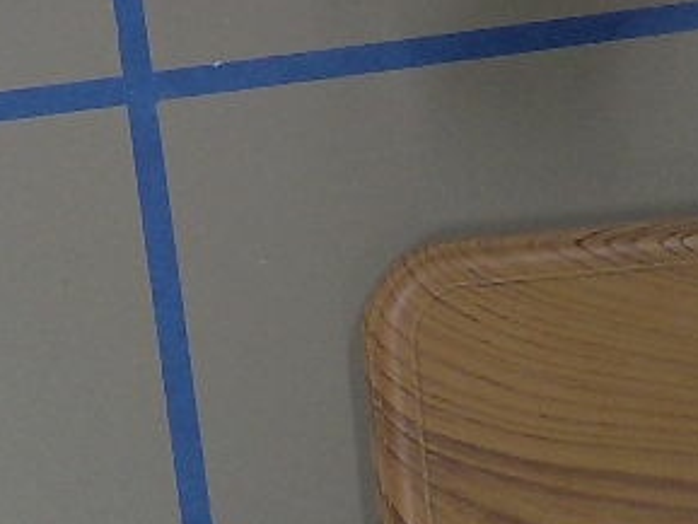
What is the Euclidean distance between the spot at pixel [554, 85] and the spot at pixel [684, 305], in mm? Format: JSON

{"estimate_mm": 84}

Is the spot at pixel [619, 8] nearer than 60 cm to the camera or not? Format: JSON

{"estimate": true}

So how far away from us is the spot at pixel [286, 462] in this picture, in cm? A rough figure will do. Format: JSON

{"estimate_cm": 39}

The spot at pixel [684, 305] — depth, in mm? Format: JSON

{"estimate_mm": 389}

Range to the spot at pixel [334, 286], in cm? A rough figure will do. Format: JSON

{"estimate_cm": 38}

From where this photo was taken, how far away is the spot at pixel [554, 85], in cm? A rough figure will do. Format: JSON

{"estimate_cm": 39}

